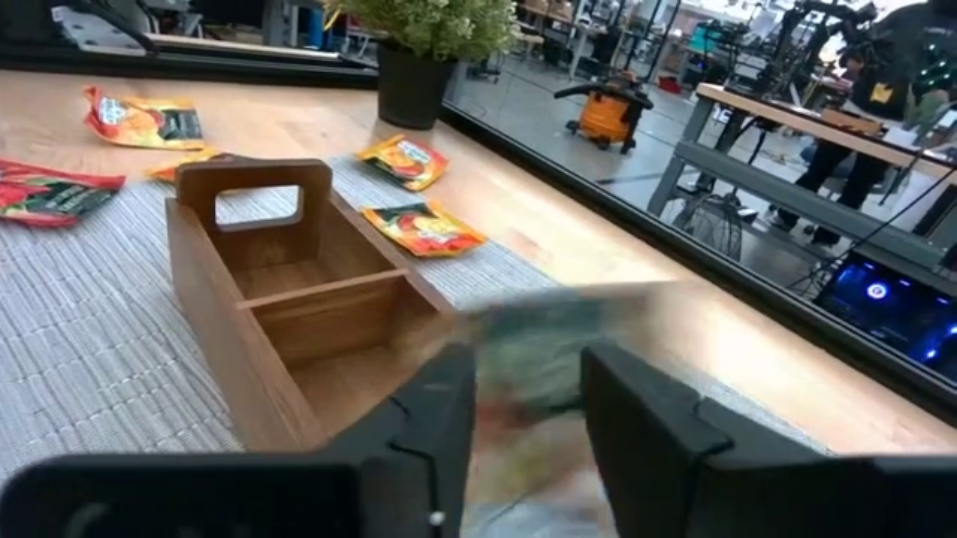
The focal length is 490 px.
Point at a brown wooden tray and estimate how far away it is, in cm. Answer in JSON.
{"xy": [307, 301], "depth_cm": 18.4}
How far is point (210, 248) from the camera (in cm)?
18.9
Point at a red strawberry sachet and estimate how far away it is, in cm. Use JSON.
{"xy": [48, 196], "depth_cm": 26.1}
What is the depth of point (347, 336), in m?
0.207
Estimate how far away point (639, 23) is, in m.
4.817
